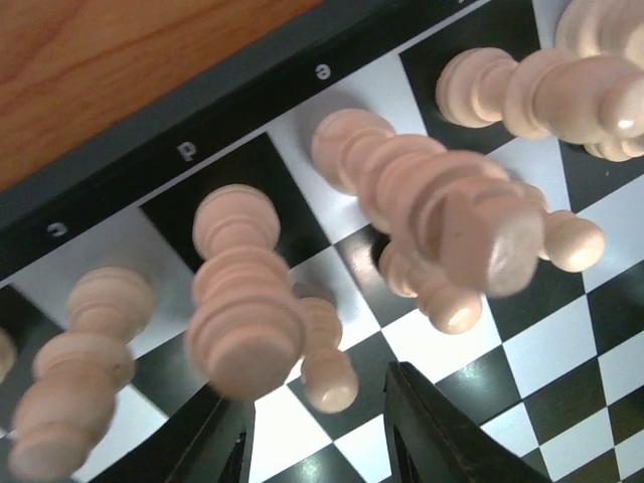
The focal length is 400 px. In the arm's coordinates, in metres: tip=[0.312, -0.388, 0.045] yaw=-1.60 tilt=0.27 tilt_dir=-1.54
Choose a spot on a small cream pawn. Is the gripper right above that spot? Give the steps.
Small cream pawn: at (328, 364)
Going straight down, the gripper lands at: (321, 385)
Gap right in the picture ≈ -0.001 m
Gap up in the picture ≈ 0.014 m
Picture right, in the arm's axes = (cos(yaw), sin(yaw)) = (cos(-1.60), sin(-1.60)) = (-0.029, -1.000)
Picture up, in the arm's axes = (-sin(yaw), cos(yaw)) = (1.000, -0.029)
Move = gap right × picture right + gap up × picture up = -0.001 × (-0.029, -1.000) + 0.014 × (1.000, -0.029) = (0.014, 0.001) m
Goal = tip + move = (0.312, -0.388) + (0.014, 0.001) = (0.326, -0.387) m
Length of the move = √(0.014² + 0.001²) = 0.014 m
Lined up (within 0.02 m)? 0.014 < 0.02, so yes
